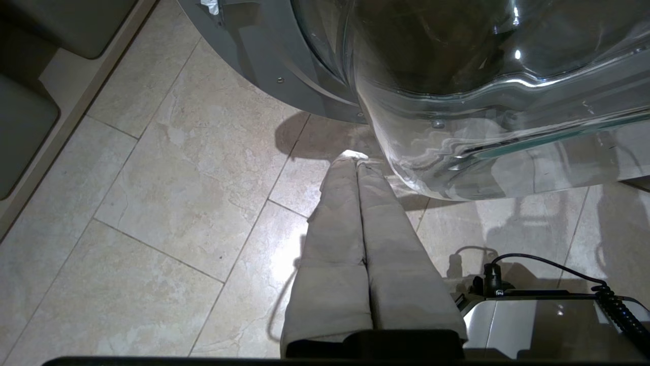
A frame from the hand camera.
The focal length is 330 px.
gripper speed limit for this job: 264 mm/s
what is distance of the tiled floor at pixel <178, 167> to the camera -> 74.3 cm
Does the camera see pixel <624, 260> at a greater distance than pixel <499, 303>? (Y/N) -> Y
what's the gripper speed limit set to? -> 264 mm/s
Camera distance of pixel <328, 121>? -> 77.3 cm
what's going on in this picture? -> a gripper with two pale, fabric-like fingers points down over a beige floor, next to a big clear see-through door or cover on a grey rounded machine.
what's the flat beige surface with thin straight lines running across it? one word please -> floor
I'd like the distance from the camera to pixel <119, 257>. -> 70.4 cm
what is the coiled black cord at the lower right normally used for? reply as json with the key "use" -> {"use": "carrying power or signals between devices"}
